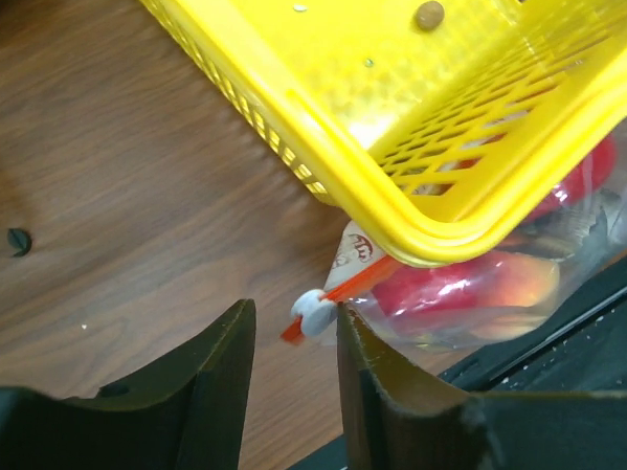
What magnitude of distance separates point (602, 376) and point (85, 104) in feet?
1.732

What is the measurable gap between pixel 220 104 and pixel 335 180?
26.3 cm

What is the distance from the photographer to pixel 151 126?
0.342 m

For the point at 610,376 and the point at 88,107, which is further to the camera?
the point at 610,376

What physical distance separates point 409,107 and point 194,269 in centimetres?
23.7

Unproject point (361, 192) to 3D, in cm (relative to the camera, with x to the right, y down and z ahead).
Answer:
(1.4, -1.2, 11.8)

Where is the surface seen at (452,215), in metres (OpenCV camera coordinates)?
(0.044, -0.006, 0.127)

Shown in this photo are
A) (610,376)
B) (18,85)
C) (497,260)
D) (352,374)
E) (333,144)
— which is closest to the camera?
(352,374)

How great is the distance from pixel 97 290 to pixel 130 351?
5.7 centimetres

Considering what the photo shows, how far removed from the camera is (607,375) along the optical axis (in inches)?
15.12

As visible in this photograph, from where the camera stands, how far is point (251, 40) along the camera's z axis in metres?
0.115

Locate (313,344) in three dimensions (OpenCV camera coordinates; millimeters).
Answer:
(0, 96, 354)

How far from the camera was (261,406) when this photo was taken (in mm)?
348

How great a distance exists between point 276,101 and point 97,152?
0.278 m

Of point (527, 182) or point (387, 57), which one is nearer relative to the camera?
point (527, 182)

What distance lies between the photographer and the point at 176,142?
344mm

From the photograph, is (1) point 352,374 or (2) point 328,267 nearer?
(1) point 352,374

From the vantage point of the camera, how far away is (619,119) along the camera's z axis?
0.126m

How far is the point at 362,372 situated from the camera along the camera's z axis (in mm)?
89

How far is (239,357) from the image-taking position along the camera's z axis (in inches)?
4.87

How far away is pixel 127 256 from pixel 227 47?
0.268m

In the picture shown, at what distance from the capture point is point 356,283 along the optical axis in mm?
156

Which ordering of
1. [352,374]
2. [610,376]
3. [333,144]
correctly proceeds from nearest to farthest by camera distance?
[352,374] → [333,144] → [610,376]
